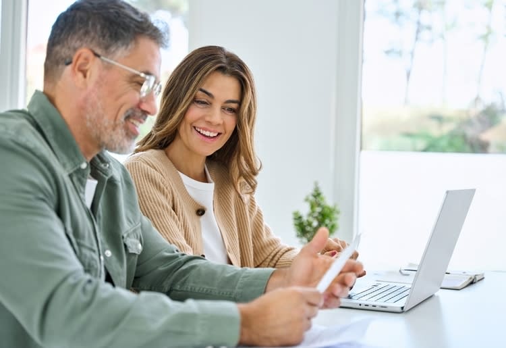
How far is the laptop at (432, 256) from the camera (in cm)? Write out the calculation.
Endpoints: (355, 309), (475, 189)
True size ≈ 31.5 cm
Size in pixels = sqrt((475 - 355)^2 + (309 - 189)^2) = 170 px
Focal length ≈ 1010 px
Distance from the camera = focal length * true size / size in pixels = 1010 * 31.5 / 170 = 187.1 cm
